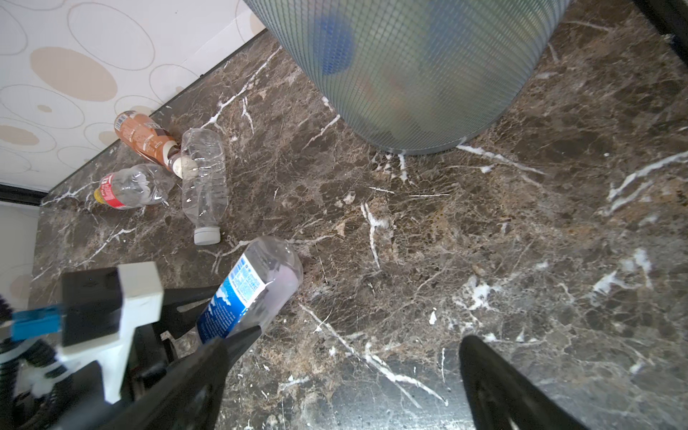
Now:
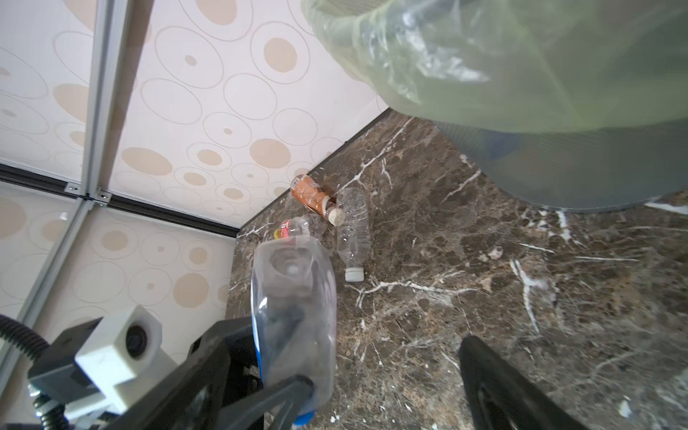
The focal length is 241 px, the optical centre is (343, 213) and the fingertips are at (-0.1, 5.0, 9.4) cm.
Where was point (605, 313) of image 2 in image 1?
[425, 242]
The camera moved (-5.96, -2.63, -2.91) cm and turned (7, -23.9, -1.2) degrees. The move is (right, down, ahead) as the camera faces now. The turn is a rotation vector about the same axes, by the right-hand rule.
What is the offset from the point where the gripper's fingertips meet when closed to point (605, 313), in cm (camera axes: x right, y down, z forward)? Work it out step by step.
In image 1: (425, 242)
Lens distortion: small
With the camera's turn undone = (425, 242) rotated by (-7, 23.9, 1.2) degrees = (569, 290)
Disparity in x = 569 − 605 = -36 px
Pixels from centre = 569 − 343 = 226 px
Depth = (focal length × move right − pixels from centre × move ahead) ÷ disparity = (241 × (-5.96) − 226 × (-2.91)) ÷ (-36) = (-1436.36 − (-657.66)) ÷ (-36) = -778.7 ÷ (-36) = 21.6 cm
Right of the camera ≈ 23.6 cm
Down from the camera ≈ 8.5 cm
Offset = (right, down, depth) − fingertips = (23.6, 8.5, 21.6) − (-0.1, 5.0, 9.4) = (23.7, 3.5, 12.2) cm
Between the fingers? no
